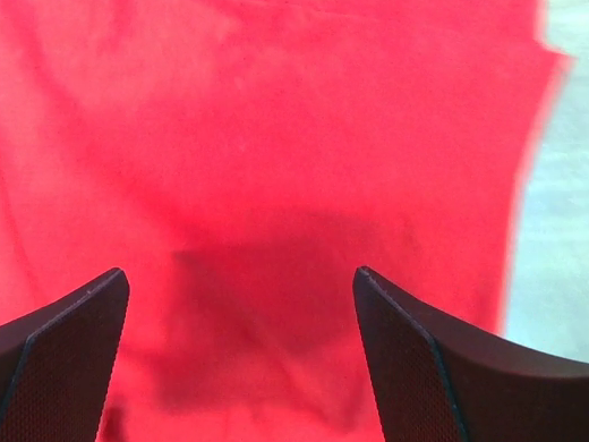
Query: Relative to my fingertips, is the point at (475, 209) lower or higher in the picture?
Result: The point at (475, 209) is higher in the picture.
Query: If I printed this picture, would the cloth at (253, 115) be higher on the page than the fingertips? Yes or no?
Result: Yes.
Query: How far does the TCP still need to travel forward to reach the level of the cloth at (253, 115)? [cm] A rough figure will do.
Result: Projected onto the approach axis, the distance from the fingertips to the cloth at (253, 115) comes to 6 cm.
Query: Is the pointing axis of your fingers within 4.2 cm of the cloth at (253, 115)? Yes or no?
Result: yes
